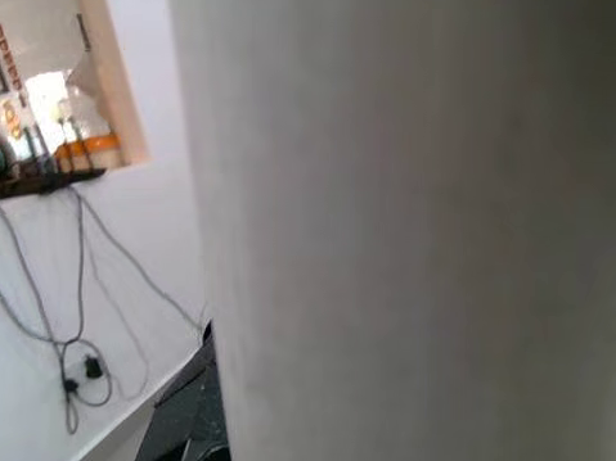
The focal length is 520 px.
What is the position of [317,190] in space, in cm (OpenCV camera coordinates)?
(0.1, -0.4, 4.7)

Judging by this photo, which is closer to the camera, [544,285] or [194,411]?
[544,285]

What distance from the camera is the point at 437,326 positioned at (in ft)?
0.159

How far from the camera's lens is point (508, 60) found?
0.042 meters

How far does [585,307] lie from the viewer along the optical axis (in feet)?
0.153

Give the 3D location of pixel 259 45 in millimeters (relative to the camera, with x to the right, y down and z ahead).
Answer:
(-4, -16, 45)

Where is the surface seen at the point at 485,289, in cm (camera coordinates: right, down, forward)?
(1.6, 0.6, 4.7)

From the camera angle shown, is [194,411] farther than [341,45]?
Yes

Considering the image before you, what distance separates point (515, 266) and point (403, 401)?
0.69 inches

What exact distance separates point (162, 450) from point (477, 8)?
6.3 cm

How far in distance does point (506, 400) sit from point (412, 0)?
0.038 m

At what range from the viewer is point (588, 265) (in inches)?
1.80

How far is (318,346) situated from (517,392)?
2.0cm

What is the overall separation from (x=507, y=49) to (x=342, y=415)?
3.9 cm

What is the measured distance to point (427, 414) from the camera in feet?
0.170

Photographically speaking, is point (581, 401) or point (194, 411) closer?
point (581, 401)

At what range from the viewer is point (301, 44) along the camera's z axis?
1.74 inches

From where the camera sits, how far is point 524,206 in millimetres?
45

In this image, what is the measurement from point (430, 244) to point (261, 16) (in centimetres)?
2.5

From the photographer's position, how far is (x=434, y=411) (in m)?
0.052

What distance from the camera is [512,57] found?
42mm
